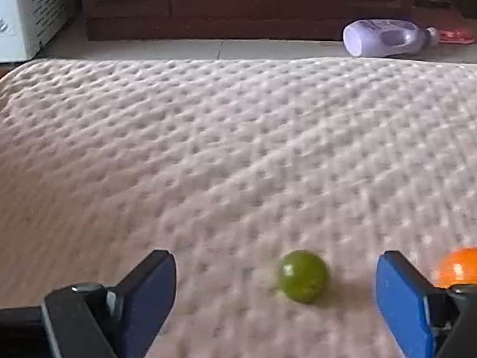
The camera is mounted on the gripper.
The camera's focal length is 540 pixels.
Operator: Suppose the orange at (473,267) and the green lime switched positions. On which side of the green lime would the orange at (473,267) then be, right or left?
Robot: Left
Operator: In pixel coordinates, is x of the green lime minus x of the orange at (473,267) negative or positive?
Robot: Negative
